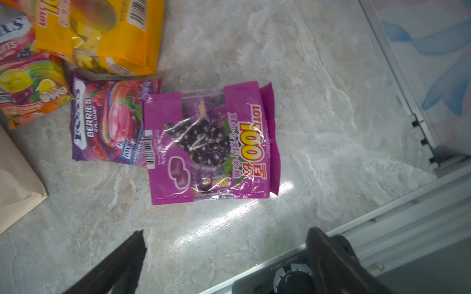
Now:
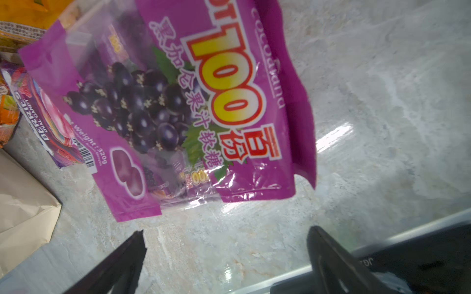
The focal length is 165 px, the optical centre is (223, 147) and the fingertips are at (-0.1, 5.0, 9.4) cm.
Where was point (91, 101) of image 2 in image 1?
[178, 130]
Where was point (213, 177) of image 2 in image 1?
[233, 183]
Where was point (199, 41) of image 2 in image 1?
[244, 124]
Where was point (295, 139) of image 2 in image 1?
[271, 172]
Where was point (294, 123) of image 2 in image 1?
[272, 166]
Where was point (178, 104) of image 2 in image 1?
[225, 144]
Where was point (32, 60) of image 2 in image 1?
[154, 101]
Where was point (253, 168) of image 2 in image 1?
[254, 181]
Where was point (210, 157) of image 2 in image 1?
[235, 172]
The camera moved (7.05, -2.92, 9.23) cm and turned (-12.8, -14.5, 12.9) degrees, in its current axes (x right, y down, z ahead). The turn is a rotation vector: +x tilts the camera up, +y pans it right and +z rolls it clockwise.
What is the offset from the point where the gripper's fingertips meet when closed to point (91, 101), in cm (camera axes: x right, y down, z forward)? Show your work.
Match in image 1: (178, 130)
Lens distortion: small
With the camera's turn undone = (178, 130) rotated by (12.8, 14.5, -12.9) degrees = (213, 99)
Shift in x = 213 - 91 = 122 px
Pixels from centre = 213 - 223 = -10 px
Depth = (focal length * move right - pixels from centre * move ahead) / shift = (165 * 7.05 - (-10) * 9.23) / 122 = (1163.25 - (-92.3)) / 122 = 1255.55 / 122 = 10.3 cm
Right of the camera ~ -8.2 cm
Down from the camera ~ -2.7 cm
Offset = (right, down, depth) - fingertips = (-8.2, -2.7, 10.3) - (-0.1, 5.0, 9.4) = (-8.1, -7.7, 0.9) cm
Between the fingers? no
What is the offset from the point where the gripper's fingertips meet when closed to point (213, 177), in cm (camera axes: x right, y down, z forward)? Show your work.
Match in image 1: (233, 183)
Lens distortion: small
With the camera's turn undone = (233, 183) rotated by (12.8, 14.5, -12.9) degrees = (280, 139)
Shift in x = 280 - 213 = 67 px
Pixels from centre = 280 - 223 = 57 px
Depth = (focal length * move right - pixels from centre * move ahead) / shift = (165 * 7.05 - 57 * 9.23) / 67 = (1163.25 - 526.11) / 67 = 637.14 / 67 = 9.5 cm
Right of the camera = (x - centre x) * depth / focal length = (213 - 223) * 9.5 / 165 = -0.6 cm
Down from the camera = (y - centre y) * depth / focal length = (177 - 147) * 9.5 / 165 = 1.7 cm
Offset = (right, down, depth) - fingertips = (-0.6, 1.7, 9.5) - (-0.1, 5.0, 9.4) = (-0.5, -3.3, 0.1) cm
Between the fingers? no
